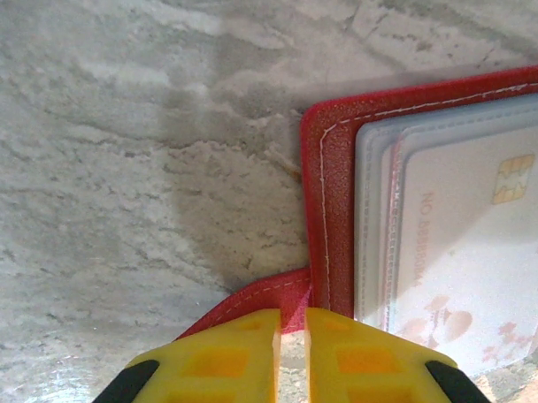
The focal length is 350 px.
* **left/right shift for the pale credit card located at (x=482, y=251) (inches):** right by 1.9
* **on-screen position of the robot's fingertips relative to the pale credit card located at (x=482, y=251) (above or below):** below
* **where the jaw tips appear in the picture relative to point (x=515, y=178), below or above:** below
